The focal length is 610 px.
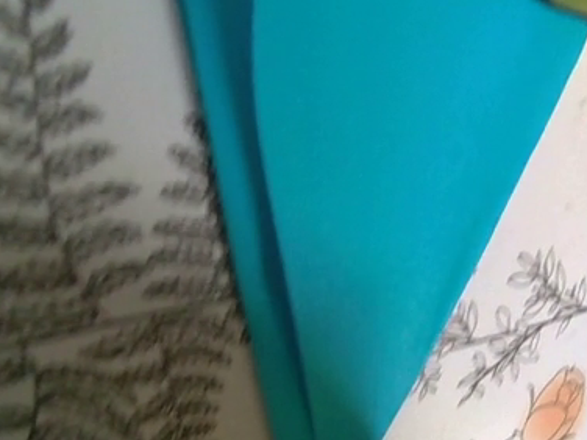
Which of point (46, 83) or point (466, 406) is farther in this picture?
point (466, 406)

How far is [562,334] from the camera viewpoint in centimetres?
11.0

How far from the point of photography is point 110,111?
2.58 inches

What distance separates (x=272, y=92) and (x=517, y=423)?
0.08m

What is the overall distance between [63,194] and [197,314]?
0.02 m

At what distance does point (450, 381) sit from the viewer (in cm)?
9.7

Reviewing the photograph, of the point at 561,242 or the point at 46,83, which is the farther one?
the point at 561,242

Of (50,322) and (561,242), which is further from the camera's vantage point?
(561,242)

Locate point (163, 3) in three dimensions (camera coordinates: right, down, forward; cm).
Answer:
(-1.3, -2.2, 6.6)

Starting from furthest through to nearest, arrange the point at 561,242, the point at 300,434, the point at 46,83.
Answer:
the point at 561,242
the point at 300,434
the point at 46,83

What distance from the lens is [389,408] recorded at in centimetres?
8.9

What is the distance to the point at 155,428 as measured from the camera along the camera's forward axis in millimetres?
73

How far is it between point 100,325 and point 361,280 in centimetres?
3.4

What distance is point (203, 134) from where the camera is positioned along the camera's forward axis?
0.232 feet

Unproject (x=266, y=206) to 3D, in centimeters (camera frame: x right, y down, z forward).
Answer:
(-0.3, -0.1, 7.5)

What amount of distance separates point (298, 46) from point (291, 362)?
40mm

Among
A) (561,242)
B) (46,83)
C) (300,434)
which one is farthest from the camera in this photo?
(561,242)

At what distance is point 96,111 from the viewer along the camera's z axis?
0.213ft

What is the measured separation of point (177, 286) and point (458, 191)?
0.04 meters

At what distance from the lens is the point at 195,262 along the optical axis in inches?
2.86

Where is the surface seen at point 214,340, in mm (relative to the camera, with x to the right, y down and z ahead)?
(-10, 15, 75)

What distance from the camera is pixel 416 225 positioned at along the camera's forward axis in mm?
86

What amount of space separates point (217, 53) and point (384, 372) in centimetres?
4.9
